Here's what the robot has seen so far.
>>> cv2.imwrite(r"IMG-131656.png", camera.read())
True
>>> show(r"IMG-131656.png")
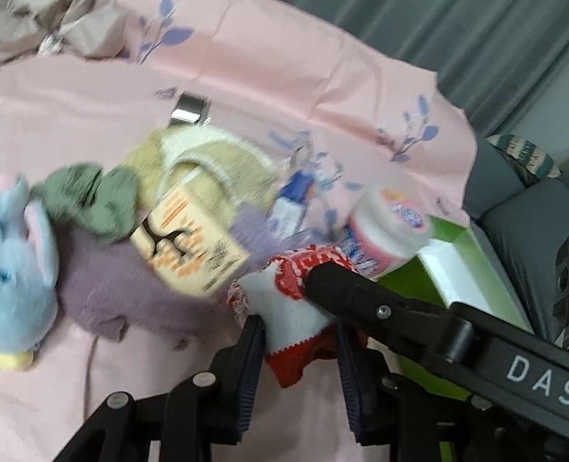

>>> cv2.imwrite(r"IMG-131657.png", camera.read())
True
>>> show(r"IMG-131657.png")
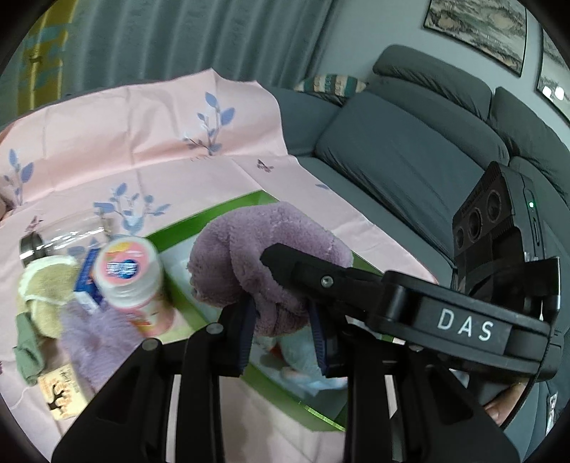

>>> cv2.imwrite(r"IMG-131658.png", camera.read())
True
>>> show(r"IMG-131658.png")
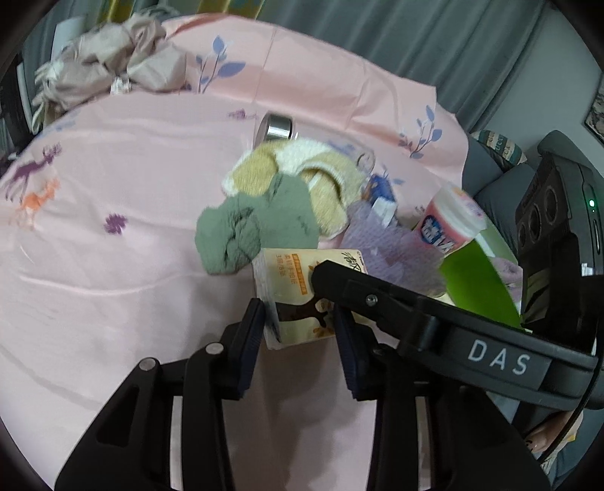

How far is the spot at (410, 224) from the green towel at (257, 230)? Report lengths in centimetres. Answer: 25.6 centimeters
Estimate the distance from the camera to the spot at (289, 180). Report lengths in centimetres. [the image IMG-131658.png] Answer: 17.1 centimeters
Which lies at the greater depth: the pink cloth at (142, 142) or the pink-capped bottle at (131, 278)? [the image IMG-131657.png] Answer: the pink cloth
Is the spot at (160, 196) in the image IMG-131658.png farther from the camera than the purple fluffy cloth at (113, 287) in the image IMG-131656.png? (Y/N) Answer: Y
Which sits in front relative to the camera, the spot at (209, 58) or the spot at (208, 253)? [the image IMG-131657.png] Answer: the spot at (208, 253)
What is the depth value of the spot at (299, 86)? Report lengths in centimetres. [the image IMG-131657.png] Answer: 86.4 centimeters
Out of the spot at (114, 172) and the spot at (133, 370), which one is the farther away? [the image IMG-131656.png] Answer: the spot at (114, 172)
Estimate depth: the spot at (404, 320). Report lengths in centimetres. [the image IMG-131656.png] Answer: 7.6 centimeters
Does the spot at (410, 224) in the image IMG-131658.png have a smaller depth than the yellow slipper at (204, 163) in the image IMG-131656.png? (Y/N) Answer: N
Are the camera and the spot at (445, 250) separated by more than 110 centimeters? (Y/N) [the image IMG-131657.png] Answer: N
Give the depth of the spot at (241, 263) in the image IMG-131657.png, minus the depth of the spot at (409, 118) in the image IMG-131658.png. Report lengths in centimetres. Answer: -42.5 centimeters
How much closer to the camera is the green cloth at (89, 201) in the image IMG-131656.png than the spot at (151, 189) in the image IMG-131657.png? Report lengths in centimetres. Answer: 18.3 centimeters
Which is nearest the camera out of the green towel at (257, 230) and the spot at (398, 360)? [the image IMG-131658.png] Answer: the spot at (398, 360)
